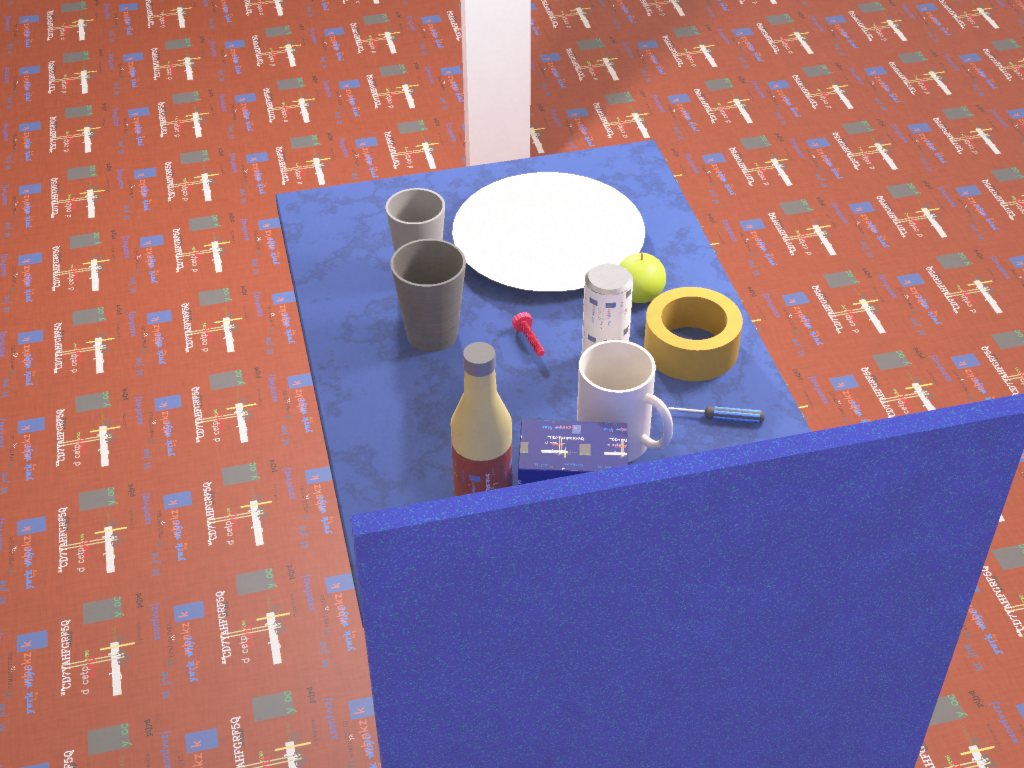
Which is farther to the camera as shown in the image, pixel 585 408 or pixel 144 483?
pixel 144 483

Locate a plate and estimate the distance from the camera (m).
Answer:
(546,230), 1.877 m

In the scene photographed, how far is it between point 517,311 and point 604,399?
0.923ft

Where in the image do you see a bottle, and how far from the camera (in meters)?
(480,427), 1.412 meters

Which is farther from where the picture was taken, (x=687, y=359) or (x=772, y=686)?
(x=687, y=359)

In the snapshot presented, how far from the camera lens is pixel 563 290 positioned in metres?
1.767

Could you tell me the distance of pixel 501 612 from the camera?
1175 mm

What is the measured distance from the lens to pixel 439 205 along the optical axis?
176.2 cm

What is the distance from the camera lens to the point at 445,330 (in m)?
1.697

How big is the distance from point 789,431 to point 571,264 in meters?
0.369

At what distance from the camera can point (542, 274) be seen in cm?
181.2

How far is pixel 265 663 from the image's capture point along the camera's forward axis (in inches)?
90.06

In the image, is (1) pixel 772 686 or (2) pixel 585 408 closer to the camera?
(1) pixel 772 686

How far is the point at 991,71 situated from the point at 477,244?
6.936ft

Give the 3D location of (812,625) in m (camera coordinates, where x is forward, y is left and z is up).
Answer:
(1.295, -0.265, -0.213)

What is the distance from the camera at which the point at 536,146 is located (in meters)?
3.287

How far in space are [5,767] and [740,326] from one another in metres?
1.279

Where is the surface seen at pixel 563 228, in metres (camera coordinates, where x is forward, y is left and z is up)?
(1.879, -0.066, 0.199)

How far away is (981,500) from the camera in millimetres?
1226
